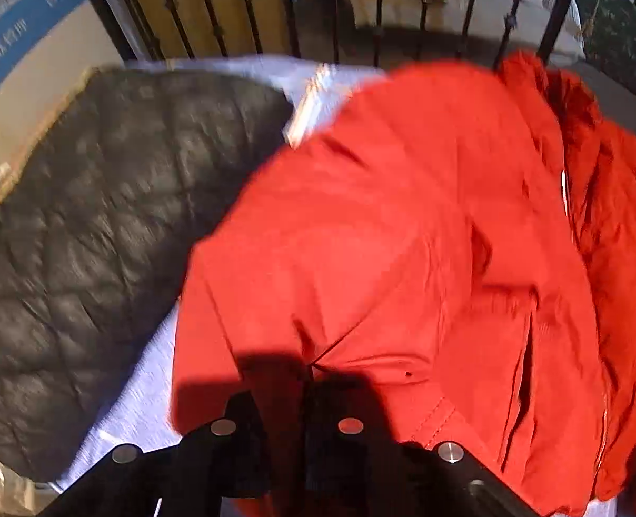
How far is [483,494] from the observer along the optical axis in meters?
0.05

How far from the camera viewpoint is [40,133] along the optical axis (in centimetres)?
24.9

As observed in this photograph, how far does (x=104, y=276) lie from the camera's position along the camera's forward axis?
211 millimetres

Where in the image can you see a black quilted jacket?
[78,242]

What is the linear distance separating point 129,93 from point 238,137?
13.6 centimetres

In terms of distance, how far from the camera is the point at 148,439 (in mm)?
230

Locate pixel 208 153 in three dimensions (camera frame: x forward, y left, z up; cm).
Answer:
(25.6, 9.1, 9.1)

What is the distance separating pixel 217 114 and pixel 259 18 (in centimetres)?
68.3

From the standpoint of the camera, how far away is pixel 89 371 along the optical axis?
0.20 meters

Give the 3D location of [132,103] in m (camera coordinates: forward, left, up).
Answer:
(0.256, 0.178, 0.159)

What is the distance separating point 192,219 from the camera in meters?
0.25

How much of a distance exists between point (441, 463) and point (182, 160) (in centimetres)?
27.0

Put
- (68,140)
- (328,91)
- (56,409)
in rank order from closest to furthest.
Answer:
(56,409)
(68,140)
(328,91)

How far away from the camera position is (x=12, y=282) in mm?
175

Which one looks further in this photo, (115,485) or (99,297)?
(99,297)

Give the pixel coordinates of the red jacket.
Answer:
[420, 242]

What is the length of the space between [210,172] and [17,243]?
0.19 meters

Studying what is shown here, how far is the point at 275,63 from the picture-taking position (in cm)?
41.9

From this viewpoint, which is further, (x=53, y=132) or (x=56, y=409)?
(x=53, y=132)
